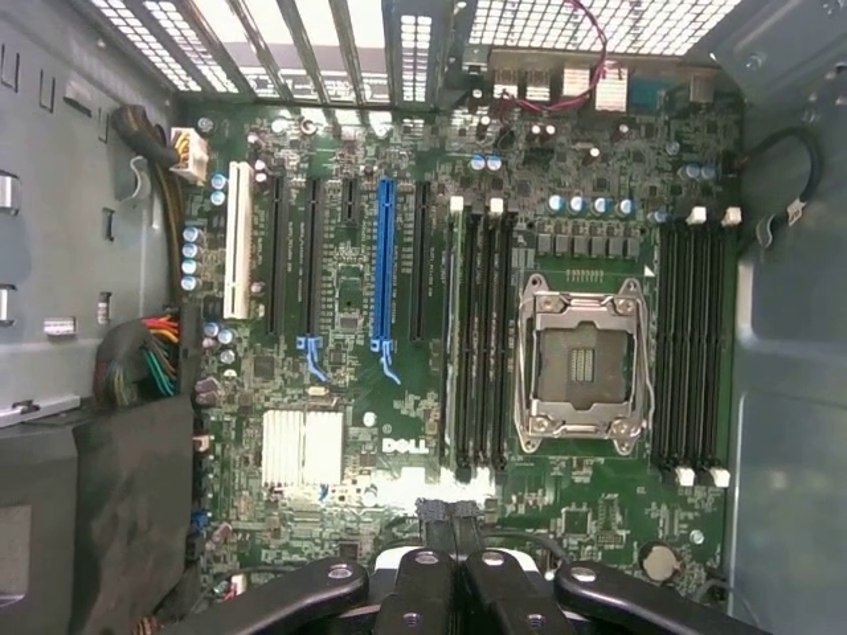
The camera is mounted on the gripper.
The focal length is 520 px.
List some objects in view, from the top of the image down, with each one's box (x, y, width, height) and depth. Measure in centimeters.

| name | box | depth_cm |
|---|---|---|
| red wire | [504, 0, 103, 114] | 27.3 |
| green computer motherboard | [188, 93, 553, 497] | 29.5 |
| white power connector | [171, 127, 38, 58] | 27.5 |
| white PCI slot | [224, 161, 29, 159] | 28.5 |
| black RAM slot | [266, 175, 24, 161] | 29.1 |
| blue PCIe slot | [371, 177, 30, 208] | 29.2 |
| black RAM slot | [300, 179, 26, 156] | 29.2 |
| black RAM slot | [341, 179, 19, 47] | 29.3 |
| black RAM slot | [409, 183, 21, 158] | 29.7 |
| black RAM slot | [455, 212, 25, 259] | 30.1 |
| black RAM slot | [488, 214, 25, 258] | 30.2 |
| black RAM slot | [474, 217, 25, 249] | 30.1 |
| black RAM slot | [438, 218, 17, 241] | 30.1 |
| black RAM slot | [652, 225, 28, 245] | 30.3 |
| black RAM slot | [671, 228, 29, 239] | 30.3 |
| black RAM slot | [686, 230, 29, 241] | 30.2 |
| black RAM slot | [703, 235, 26, 232] | 30.3 |
| silver CPU socket | [515, 274, 139, 181] | 30.2 |

